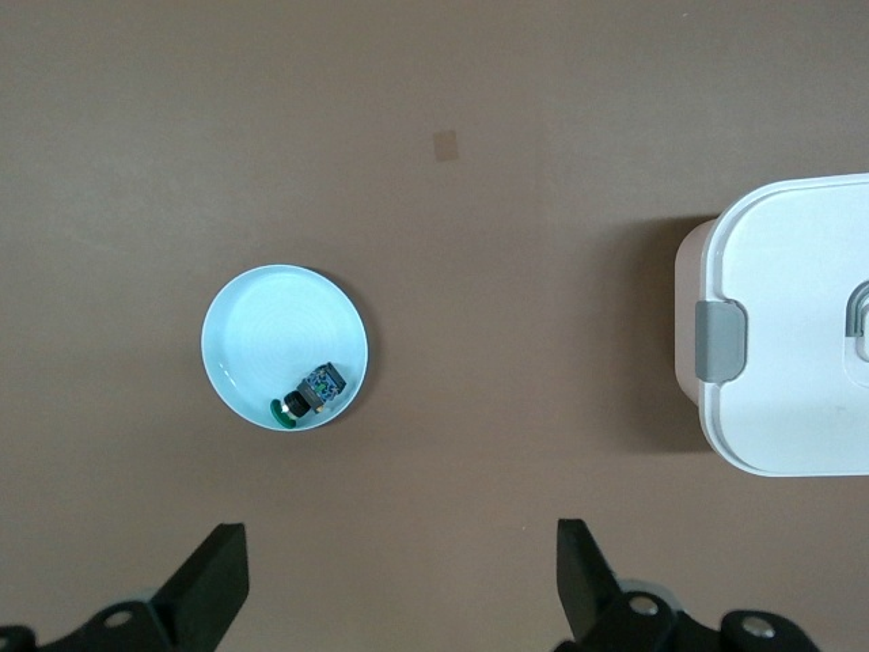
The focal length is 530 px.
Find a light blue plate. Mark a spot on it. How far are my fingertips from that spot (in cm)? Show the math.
Where the fingertips would meet: pixel (405, 530), depth: about 16.4 cm
Light blue plate: pixel (279, 322), depth: about 58.3 cm
Forward = object depth - fingertip depth = 58.3 - 16.4 = 41.9 cm
Right of the fingertips: about -16.7 cm
Down from the fingertips: about -7.2 cm
Straight-line distance = sqrt(forward^2 + right^2 + down^2) = sqrt(41.9^2 + (-16.7)^2 + (-7.2)^2) = 45.7 cm
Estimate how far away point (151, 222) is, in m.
0.576
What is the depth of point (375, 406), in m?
0.594
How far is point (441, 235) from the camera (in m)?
0.559
